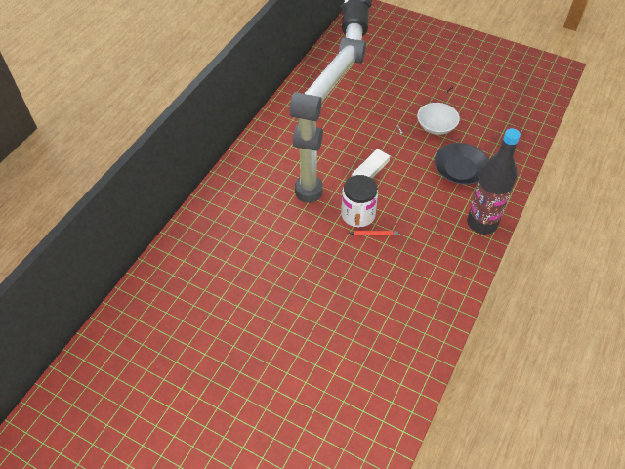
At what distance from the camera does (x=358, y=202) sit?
4.928 feet

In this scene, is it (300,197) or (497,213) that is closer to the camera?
(497,213)

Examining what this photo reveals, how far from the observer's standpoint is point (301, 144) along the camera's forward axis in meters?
1.466

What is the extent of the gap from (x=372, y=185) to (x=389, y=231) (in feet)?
0.400

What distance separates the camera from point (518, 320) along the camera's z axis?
2.338 meters

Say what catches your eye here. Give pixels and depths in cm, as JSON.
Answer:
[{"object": "jar", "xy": [359, 200], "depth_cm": 149.6}, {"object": "plate", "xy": [460, 162], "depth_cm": 169.4}]

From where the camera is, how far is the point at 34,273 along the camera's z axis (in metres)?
1.233

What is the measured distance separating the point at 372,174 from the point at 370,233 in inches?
7.08

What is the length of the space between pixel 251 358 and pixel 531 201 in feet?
5.531

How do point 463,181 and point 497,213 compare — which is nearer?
point 497,213

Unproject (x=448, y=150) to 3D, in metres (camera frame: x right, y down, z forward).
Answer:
(0.356, -0.219, 1.705)

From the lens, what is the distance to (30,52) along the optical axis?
323.1 centimetres

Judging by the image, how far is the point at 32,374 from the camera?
135.3cm

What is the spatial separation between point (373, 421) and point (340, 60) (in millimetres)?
805

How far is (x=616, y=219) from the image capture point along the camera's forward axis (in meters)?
2.603

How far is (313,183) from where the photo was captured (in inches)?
62.46

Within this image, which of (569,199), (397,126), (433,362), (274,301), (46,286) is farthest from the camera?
(569,199)

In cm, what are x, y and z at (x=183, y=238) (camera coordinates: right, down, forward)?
(-31.0, 1.1, 156.1)
